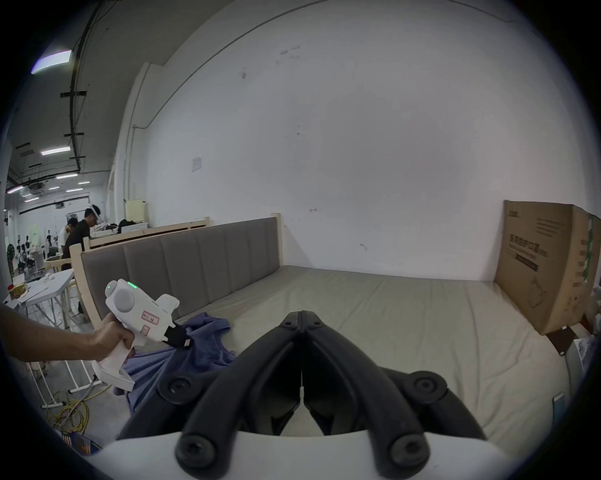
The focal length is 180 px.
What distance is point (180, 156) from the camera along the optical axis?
182.7 centimetres

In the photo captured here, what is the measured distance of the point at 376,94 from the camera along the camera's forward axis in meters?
0.78

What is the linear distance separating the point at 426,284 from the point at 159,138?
4.12m

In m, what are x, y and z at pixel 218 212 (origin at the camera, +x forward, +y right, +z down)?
(1.594, -0.797, -0.266)

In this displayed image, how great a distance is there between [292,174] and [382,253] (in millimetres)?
778

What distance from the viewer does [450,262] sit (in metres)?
0.79

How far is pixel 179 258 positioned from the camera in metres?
0.60

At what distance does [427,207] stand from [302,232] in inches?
31.67

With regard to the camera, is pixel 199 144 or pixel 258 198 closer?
pixel 258 198

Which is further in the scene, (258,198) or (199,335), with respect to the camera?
(258,198)

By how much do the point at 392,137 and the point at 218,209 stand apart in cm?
155.3

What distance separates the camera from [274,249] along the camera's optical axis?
1.20 m

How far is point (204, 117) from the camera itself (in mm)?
1501

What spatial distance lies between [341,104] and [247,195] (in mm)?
979

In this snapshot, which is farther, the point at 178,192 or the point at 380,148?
the point at 178,192

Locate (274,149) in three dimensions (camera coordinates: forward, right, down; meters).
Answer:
(1.190, -0.188, -0.668)

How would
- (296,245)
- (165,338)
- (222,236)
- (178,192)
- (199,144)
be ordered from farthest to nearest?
(178,192), (199,144), (296,245), (222,236), (165,338)

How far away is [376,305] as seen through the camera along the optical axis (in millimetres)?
675

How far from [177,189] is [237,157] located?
4.053ft

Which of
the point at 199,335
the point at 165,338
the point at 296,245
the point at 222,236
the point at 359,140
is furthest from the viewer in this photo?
the point at 296,245

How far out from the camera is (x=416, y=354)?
37.3 centimetres

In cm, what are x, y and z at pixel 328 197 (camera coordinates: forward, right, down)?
(107.9, 17.7, -27.1)

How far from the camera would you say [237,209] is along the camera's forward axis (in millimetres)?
1463
